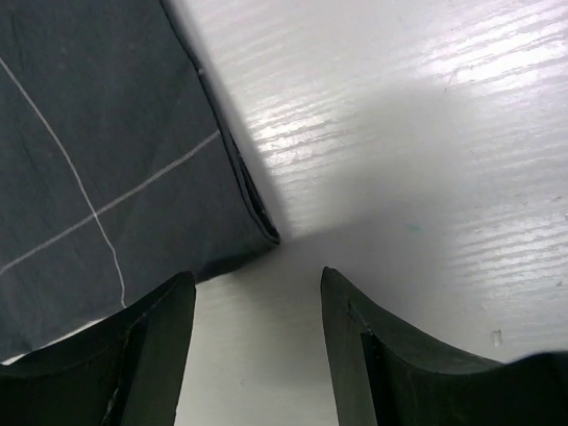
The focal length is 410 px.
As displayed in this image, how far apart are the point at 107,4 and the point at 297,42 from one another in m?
0.072

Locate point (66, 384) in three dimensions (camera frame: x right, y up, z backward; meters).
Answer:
(-0.032, -0.025, -0.058)

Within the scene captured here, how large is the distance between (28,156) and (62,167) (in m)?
0.018

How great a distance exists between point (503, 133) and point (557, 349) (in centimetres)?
6.9

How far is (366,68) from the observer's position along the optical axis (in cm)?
12.7

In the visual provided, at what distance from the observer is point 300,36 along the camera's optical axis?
0.429ft

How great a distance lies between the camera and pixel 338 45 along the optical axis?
12.8cm

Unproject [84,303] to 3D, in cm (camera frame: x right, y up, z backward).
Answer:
(-9.0, -4.1, -18.2)

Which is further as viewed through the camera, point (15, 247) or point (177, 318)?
point (15, 247)

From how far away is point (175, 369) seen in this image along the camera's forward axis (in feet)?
0.401

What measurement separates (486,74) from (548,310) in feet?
0.241

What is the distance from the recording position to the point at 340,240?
14.0cm

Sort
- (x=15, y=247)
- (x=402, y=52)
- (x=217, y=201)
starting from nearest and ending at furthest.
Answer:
(x=402, y=52) → (x=217, y=201) → (x=15, y=247)

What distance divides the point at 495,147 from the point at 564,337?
63 mm

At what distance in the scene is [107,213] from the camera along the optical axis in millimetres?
167

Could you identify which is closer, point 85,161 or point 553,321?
point 553,321

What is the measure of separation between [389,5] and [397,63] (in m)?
0.016

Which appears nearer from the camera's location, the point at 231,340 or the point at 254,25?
the point at 254,25

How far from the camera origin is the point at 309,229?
0.469 feet

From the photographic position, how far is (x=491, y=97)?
4.69 inches

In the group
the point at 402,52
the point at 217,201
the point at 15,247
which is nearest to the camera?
the point at 402,52

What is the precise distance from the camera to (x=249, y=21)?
0.441 ft

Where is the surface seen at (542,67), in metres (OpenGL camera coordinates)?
(0.070, 0.039, -0.114)
